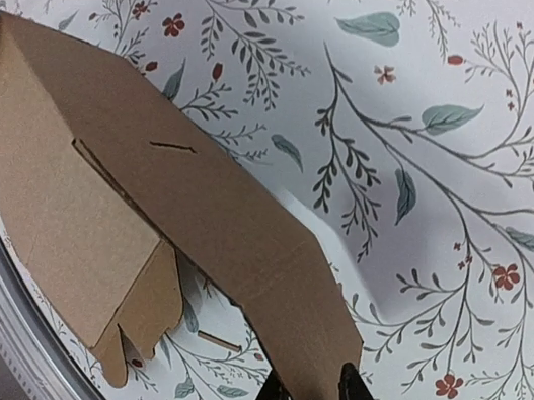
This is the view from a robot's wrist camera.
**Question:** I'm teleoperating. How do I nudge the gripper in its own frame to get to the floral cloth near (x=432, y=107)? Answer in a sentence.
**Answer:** The end effector reaches the floral cloth near (x=432, y=107) with its fingertips after moving 0.061m right, 0.061m up and 0.103m forward.

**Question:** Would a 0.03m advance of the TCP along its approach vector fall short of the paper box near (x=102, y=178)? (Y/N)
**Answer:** N.

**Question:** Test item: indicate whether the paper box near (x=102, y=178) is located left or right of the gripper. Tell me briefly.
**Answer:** The paper box near (x=102, y=178) lies to the gripper's left.

